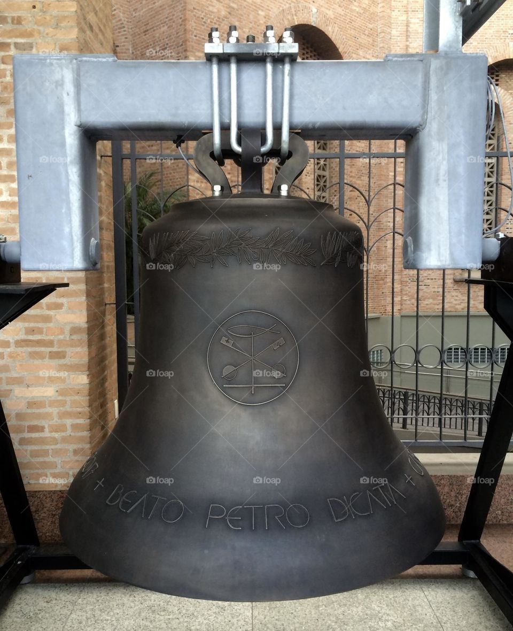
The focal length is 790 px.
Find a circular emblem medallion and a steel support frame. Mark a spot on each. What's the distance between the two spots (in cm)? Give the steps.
Circular emblem medallion: at (253, 358), depth: about 248.7 cm
Steel support frame: at (187, 109), depth: about 238.5 cm
Difference in the image plane: about 78.1 cm
Depth difference = 248.7 - 238.5 = 10.2 cm
Straight-line distance = sqrt(difference in the image plane^2 + depth difference^2) = sqrt(78.1^2 + 10.2^2) = 78.8 cm
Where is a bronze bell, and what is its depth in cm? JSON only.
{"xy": [253, 417], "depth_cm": 251.7}
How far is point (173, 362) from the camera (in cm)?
262.4
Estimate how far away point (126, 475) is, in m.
2.550
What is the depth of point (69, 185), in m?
2.416
